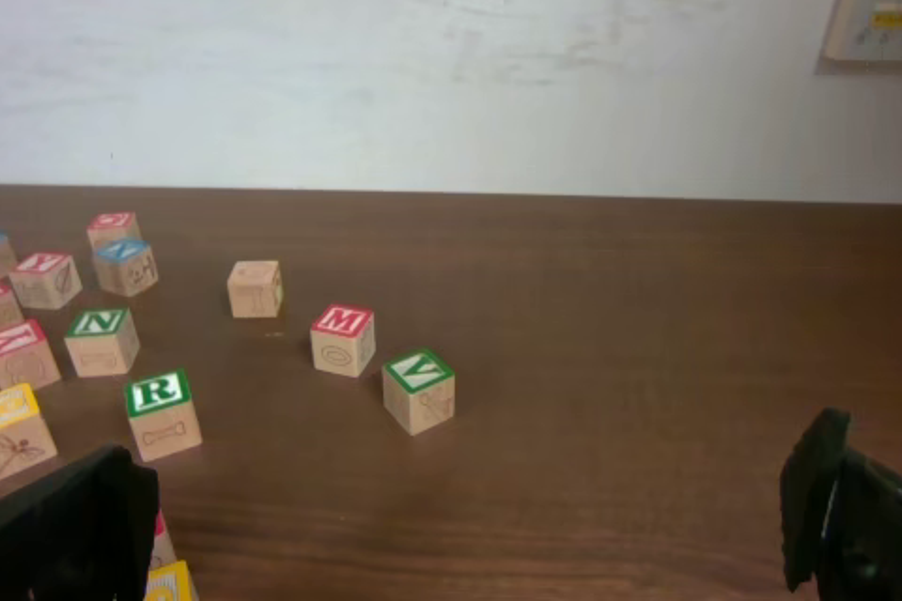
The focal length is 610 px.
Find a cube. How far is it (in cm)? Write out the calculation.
Location: (416, 376)
Edge pixels: (404, 355), (435, 423)
Apparent size = √((435 - 404)² + (423 - 355)²) = 75 px
True size ≈ 4.1 cm
Depth = focal length × true size / apparent size = 610 × 4.1 / 75 = 33.3 cm
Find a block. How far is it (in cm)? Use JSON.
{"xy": [12, 440], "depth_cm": 30.4}
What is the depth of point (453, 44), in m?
0.558
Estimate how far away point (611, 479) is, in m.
0.309
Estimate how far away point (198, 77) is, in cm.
58.0
